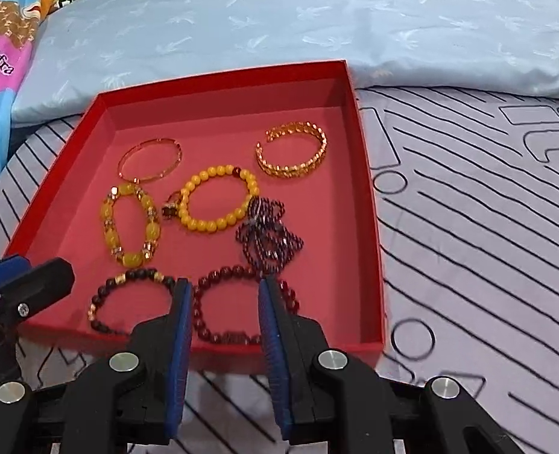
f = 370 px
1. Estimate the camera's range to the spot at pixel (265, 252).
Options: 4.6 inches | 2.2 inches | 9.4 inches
9.4 inches
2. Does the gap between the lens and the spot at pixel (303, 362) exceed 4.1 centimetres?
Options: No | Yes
Yes
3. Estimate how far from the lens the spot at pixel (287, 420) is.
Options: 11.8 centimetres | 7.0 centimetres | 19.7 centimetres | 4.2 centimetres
7.0 centimetres
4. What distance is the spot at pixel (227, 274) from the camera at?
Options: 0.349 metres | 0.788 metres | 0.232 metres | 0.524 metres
0.232 metres
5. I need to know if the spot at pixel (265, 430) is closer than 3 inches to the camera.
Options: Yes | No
No
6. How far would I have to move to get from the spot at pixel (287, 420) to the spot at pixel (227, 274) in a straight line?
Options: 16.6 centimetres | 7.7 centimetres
16.6 centimetres
